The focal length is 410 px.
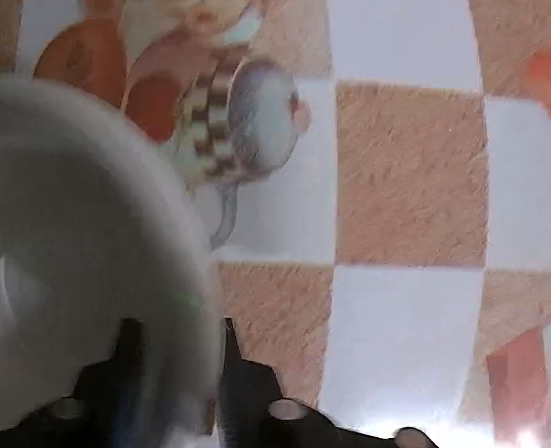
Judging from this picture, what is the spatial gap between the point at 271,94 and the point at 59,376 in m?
0.13

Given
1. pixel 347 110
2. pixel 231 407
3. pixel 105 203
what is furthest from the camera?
pixel 347 110

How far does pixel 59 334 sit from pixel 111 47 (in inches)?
4.35

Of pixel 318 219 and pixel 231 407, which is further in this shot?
pixel 318 219

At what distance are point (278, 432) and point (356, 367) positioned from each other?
0.260 feet

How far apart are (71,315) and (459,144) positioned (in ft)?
0.51

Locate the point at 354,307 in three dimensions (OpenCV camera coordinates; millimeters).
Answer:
(29, 30, 146)

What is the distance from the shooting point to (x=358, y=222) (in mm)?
144

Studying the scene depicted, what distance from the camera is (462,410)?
0.15 meters

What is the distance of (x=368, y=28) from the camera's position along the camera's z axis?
5.54 inches

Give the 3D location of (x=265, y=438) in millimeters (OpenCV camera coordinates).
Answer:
(0, 42, 74)

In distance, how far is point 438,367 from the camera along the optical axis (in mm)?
147

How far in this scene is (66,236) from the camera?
12.7 centimetres

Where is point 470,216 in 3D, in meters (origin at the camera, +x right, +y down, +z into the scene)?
(0.075, -0.003, 0.145)

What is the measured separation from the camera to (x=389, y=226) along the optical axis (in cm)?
14.5

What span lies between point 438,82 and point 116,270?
0.14m

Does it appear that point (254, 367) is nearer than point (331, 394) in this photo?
Yes

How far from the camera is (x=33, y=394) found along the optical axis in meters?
0.13

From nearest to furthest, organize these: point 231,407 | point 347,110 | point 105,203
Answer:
point 231,407, point 105,203, point 347,110

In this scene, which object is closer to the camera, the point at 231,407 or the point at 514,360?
the point at 231,407

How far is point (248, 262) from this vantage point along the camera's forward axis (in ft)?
0.47

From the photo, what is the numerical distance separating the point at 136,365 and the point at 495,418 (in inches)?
5.96

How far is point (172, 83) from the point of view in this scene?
0.14 meters
